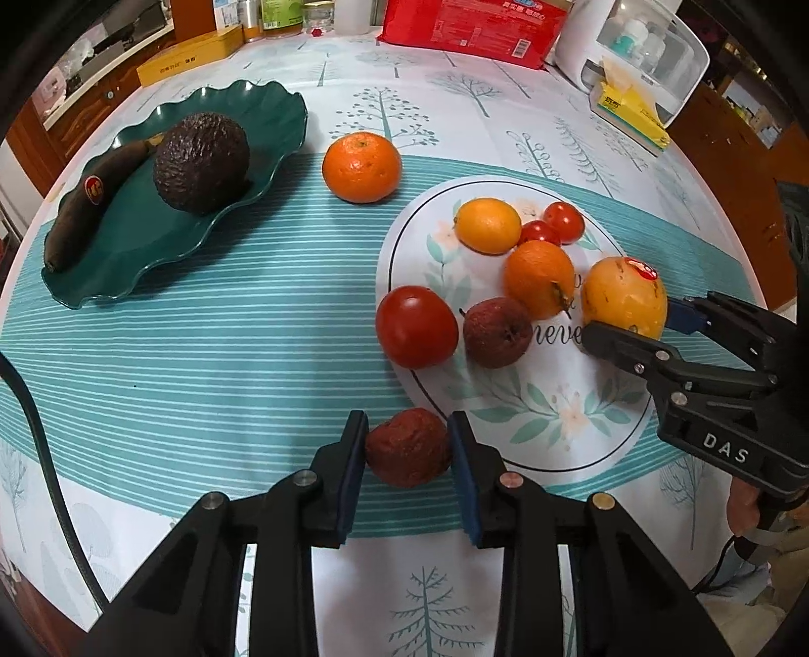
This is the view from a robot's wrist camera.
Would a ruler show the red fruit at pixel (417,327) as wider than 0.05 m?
no
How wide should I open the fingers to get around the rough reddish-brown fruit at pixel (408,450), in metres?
I'd put it at 0.030 m.
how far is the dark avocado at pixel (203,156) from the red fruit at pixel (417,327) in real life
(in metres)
My estimate is 0.139 m.
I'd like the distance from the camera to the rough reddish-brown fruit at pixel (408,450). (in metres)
I'd say 0.102 m.
